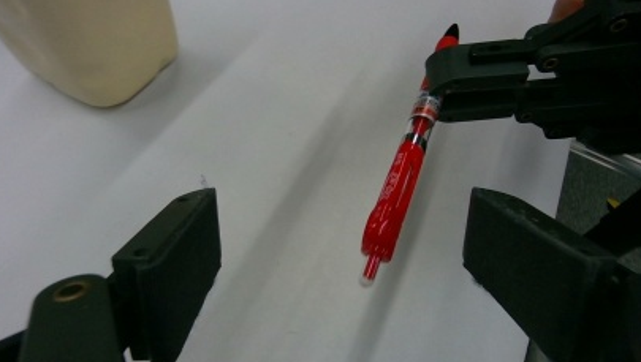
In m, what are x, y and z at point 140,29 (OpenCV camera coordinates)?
(-0.111, -0.093, 0.208)

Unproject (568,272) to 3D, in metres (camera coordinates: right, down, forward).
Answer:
(0.048, 0.018, 0.067)

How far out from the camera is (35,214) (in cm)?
19.1

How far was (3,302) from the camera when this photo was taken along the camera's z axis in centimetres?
16.8

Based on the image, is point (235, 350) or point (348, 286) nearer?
point (235, 350)

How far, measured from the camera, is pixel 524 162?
0.26 m

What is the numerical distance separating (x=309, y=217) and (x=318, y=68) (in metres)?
0.13

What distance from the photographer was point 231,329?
0.18m

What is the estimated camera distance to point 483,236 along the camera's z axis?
3.60 inches

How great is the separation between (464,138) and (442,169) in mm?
38

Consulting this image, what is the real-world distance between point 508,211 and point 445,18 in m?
0.31

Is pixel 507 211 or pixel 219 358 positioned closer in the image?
pixel 507 211

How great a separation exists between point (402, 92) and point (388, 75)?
20mm

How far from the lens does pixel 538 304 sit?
2.91 inches

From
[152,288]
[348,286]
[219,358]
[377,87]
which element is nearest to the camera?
[152,288]

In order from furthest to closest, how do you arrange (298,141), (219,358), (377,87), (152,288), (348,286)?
(377,87) > (298,141) > (348,286) > (219,358) > (152,288)

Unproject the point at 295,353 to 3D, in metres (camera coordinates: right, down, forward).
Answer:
(-0.013, 0.088, 0.174)

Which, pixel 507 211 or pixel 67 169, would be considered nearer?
pixel 507 211

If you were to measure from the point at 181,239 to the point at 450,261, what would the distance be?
17.9cm

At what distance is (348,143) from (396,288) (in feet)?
0.34

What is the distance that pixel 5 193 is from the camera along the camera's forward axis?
0.637 feet

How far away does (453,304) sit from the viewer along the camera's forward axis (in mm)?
198

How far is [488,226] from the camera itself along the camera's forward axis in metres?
0.09
